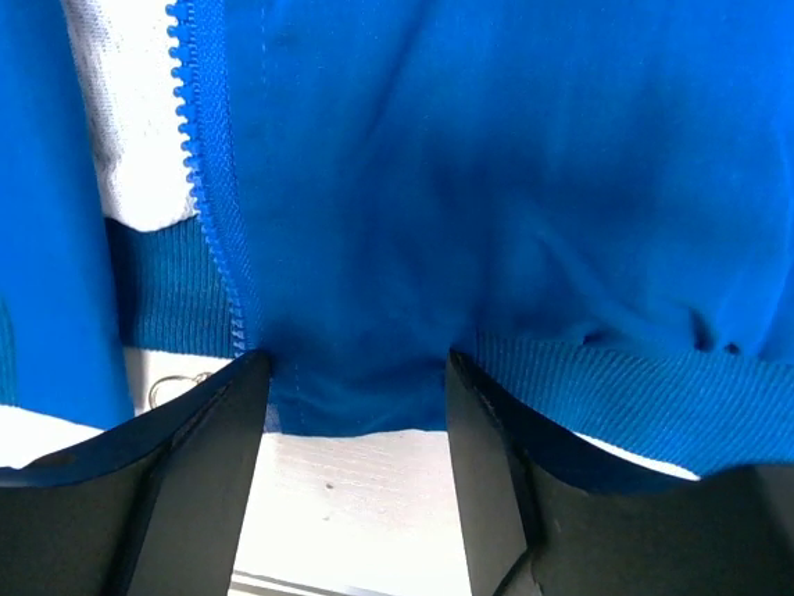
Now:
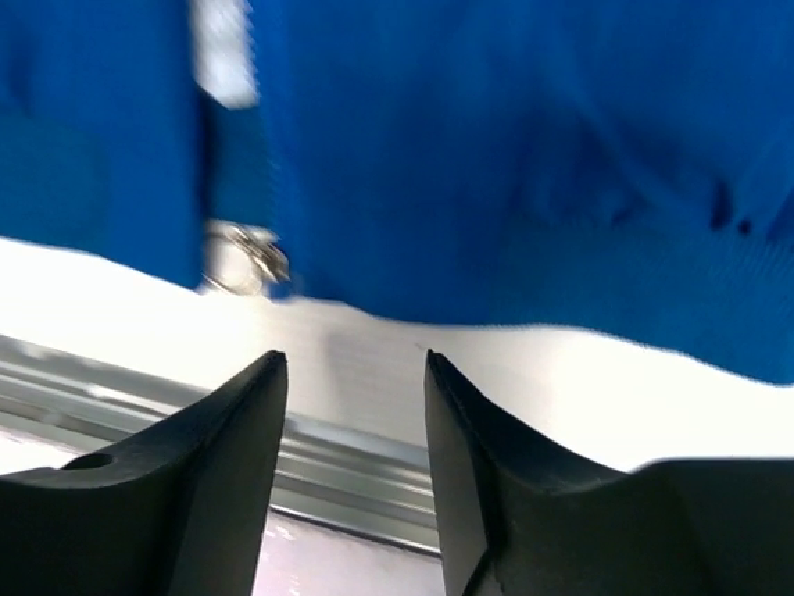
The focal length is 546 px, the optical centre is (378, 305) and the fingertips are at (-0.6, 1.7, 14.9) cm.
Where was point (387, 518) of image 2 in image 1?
out of view
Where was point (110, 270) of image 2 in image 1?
[30, 421]
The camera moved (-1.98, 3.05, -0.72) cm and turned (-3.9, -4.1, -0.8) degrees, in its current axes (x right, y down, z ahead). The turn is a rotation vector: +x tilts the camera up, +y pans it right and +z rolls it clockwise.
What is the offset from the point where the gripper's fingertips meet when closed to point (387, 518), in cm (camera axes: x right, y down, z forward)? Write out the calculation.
Match in image 1: out of view, so can't triangulate
Depth ≈ 21.6 cm
Right of the camera = (x - centre x) · depth / focal length = (387 - 378) · 21.6 / 546 = 0.4 cm
Down from the camera = (y - centre y) · depth / focal length = (518 - 305) · 21.6 / 546 = 8.4 cm
From the fingertips = (right, down, depth) - fingertips = (0.4, 8.4, 21.6) - (-0.6, 1.7, 14.9) = (1.0, 6.7, 6.7) cm
Is that point where the fingertips would close? no
